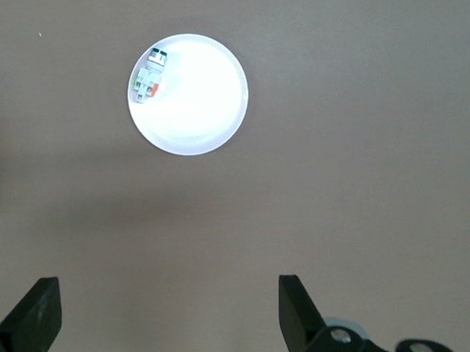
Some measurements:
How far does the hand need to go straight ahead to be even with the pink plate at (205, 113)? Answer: ~0.429 meters
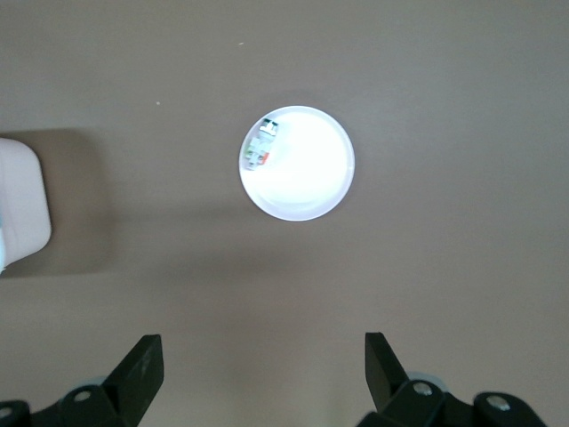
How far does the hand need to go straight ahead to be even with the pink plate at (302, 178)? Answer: ~0.419 meters
